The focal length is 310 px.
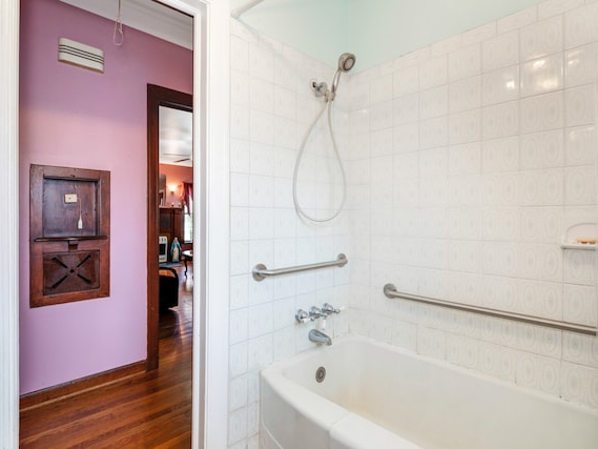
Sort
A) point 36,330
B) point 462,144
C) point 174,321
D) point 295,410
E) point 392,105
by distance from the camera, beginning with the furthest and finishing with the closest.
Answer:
point 174,321 > point 36,330 > point 392,105 > point 462,144 > point 295,410

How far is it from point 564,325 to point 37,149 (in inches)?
115

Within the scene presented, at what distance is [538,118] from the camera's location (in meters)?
1.20

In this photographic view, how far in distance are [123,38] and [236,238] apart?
2.00m

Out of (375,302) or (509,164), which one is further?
(375,302)

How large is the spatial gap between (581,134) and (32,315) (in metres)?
3.05

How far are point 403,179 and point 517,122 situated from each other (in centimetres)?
53

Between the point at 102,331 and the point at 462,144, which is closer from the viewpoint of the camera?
the point at 462,144

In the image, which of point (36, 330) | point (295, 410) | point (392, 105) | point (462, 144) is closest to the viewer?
point (295, 410)

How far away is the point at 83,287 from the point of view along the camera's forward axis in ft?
7.19

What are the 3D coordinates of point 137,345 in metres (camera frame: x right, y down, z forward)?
(-1.27, 0.95, 2.42)

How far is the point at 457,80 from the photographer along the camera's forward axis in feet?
4.63

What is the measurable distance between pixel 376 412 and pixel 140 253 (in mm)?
1999

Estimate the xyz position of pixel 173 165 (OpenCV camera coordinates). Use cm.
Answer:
(-323, -152, 794)

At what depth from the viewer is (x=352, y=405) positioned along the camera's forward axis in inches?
66.4

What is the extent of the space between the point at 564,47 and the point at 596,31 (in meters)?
0.09

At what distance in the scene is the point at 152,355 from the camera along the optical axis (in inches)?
97.2

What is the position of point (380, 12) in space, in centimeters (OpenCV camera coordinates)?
(45, -116, 168)

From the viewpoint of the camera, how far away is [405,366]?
1.56 meters

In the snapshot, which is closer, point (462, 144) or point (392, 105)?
point (462, 144)

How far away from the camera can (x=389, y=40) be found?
5.43ft

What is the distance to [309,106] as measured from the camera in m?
1.64

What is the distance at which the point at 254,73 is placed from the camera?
55.5 inches
